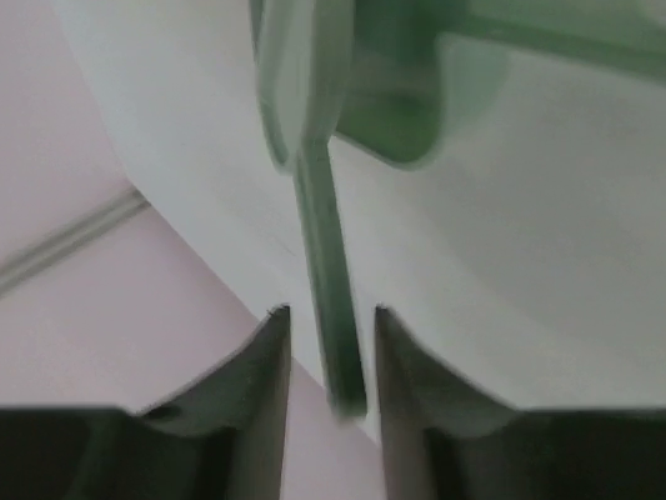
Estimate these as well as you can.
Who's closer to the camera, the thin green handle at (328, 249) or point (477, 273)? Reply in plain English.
Of the two, the thin green handle at (328, 249) and point (477, 273), the one nearest the camera is the thin green handle at (328, 249).
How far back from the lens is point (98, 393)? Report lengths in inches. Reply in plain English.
The camera sees point (98, 393) at a depth of 24.8 inches.
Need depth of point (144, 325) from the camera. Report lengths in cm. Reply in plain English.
The range from the camera to point (144, 325) is 67.9 centimetres.
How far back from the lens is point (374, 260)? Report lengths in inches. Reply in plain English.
In camera coordinates, point (374, 260) has a depth of 12.1 inches.
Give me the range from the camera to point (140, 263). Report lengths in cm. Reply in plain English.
Relative to the camera, point (140, 263) sits at a depth of 72.9 centimetres.
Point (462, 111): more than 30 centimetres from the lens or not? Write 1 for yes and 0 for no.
0
